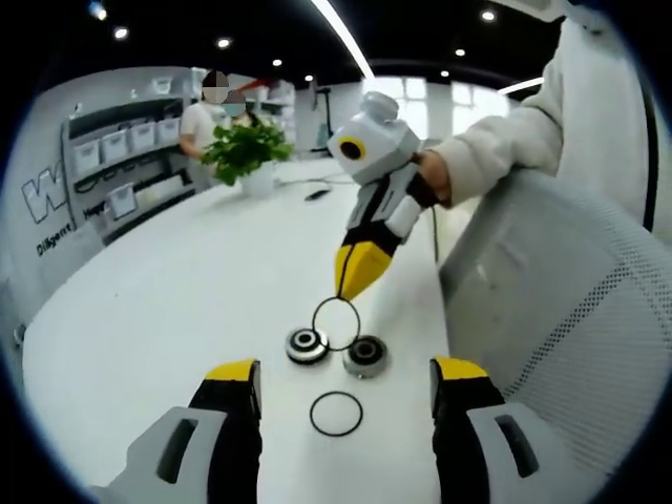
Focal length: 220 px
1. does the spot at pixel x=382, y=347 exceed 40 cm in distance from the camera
no
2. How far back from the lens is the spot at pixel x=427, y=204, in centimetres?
21.0 cm
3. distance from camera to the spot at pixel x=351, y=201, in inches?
25.5 in
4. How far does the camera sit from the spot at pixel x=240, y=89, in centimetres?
260.8 cm
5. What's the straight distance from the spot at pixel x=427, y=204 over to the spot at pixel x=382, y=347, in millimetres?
146 mm
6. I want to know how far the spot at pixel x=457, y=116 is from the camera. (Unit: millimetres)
3470 mm
